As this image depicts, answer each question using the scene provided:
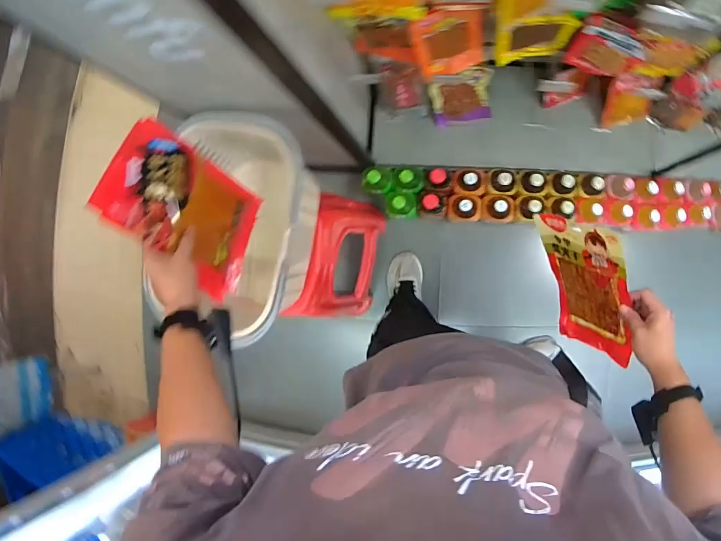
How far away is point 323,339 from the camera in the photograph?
165.0 centimetres

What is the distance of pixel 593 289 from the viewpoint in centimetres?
58.8

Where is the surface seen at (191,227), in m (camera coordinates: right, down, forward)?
(-0.251, -0.057, 0.599)

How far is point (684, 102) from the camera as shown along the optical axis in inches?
38.31

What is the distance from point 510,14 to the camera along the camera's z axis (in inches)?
25.51

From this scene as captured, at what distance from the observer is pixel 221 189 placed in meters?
0.669

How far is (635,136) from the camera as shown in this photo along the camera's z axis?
3.499 feet

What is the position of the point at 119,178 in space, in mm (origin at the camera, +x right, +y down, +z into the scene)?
(-343, -114, 525)

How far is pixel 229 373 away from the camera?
21.33 inches

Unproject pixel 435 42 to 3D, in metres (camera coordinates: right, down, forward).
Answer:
(0.164, -0.521, 0.875)

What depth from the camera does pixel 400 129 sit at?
4.101ft

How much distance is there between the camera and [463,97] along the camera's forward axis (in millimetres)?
1134
